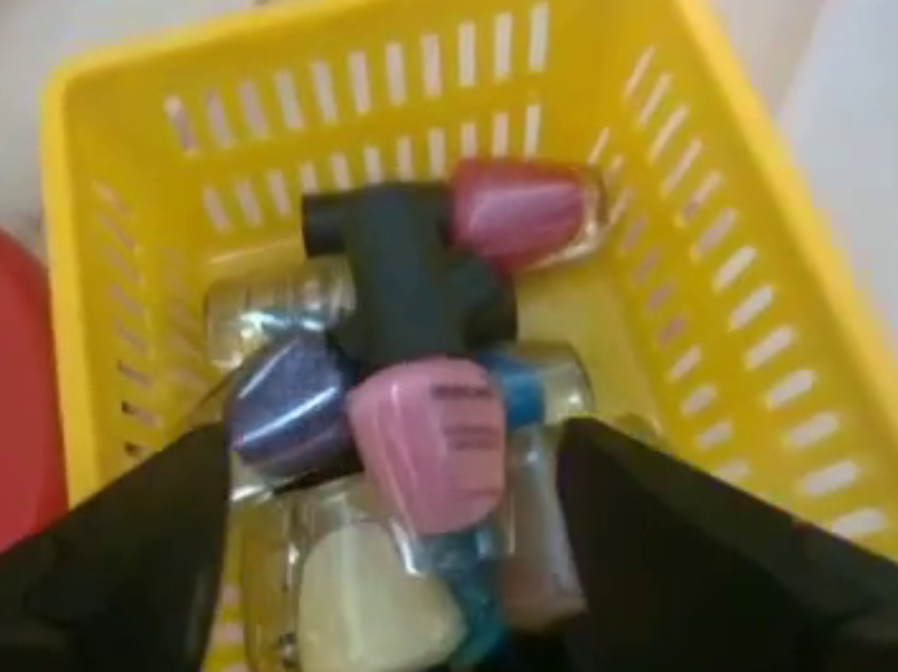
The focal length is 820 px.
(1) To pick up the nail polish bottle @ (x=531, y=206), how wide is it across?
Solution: approx. 22 mm
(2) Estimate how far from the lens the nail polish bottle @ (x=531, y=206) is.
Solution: approx. 166 mm
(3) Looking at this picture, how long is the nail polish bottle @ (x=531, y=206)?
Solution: approx. 32 mm
